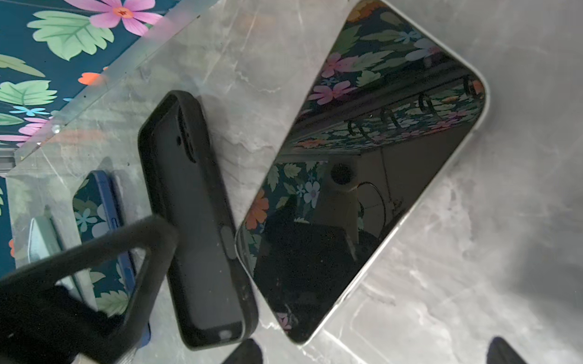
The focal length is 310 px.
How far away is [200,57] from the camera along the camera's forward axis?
0.717ft

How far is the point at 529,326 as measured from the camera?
3.59 inches

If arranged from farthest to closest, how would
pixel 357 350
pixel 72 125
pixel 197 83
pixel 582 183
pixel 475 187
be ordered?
pixel 72 125 > pixel 197 83 > pixel 357 350 > pixel 475 187 > pixel 582 183

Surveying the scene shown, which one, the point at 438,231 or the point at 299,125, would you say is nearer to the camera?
the point at 438,231

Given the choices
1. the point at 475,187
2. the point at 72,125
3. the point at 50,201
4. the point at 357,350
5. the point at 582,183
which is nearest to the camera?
the point at 582,183

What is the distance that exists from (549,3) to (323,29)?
0.308 feet

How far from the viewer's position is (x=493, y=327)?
0.100m

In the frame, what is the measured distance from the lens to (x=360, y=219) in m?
0.129

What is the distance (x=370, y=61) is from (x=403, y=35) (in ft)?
0.053

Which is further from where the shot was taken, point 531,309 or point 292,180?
point 292,180

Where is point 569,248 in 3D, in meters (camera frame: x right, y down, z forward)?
(0.088, 0.020, 0.082)

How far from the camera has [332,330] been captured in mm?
154

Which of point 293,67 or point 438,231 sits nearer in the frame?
point 438,231

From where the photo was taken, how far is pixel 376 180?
0.123m

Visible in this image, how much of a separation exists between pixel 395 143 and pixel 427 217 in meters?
0.030

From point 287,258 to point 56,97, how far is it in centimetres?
36.6

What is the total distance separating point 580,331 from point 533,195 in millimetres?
43

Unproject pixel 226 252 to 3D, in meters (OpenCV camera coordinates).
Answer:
(-0.035, 0.039, 0.197)

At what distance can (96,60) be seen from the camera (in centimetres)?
33.8

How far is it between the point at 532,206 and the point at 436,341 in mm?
63

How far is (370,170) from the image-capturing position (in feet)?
0.410

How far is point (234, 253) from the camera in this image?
19.7 centimetres

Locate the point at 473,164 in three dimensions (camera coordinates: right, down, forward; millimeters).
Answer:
(66, -6, 102)
